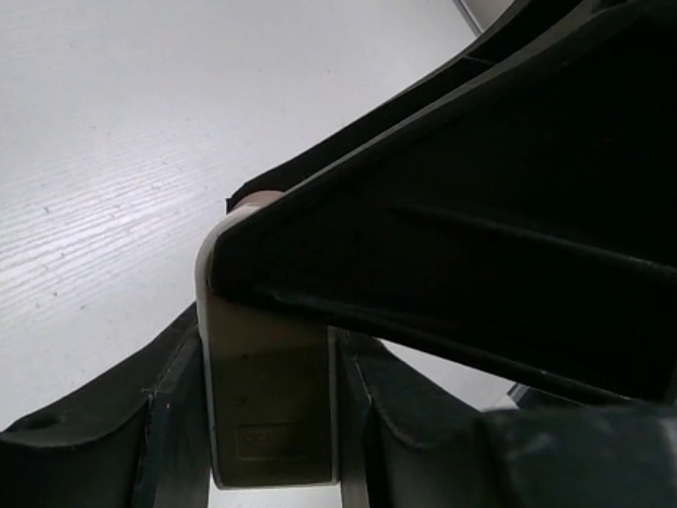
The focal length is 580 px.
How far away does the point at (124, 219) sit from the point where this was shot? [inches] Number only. 16.5
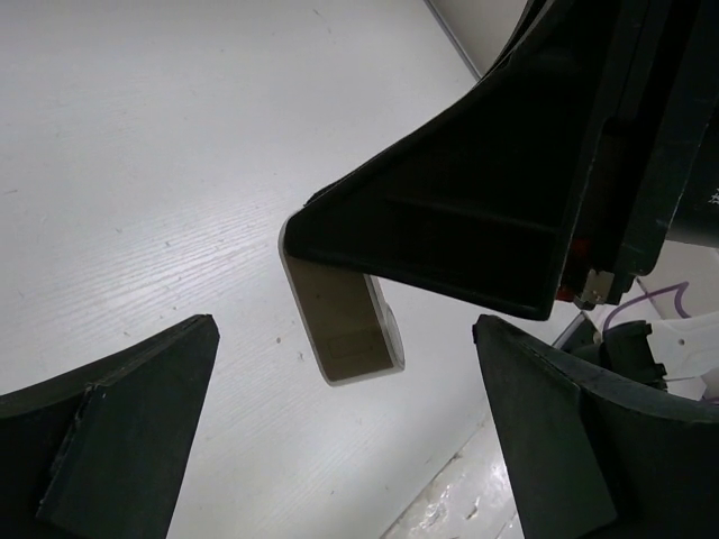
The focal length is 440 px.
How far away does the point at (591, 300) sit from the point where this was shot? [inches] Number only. 4.6
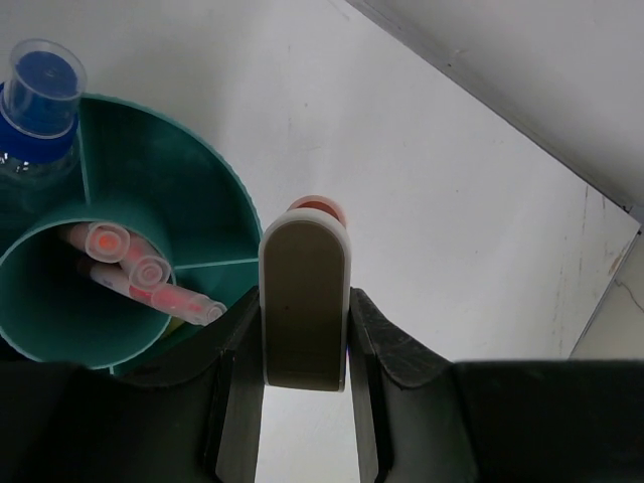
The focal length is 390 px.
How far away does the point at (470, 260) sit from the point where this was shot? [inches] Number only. 15.2
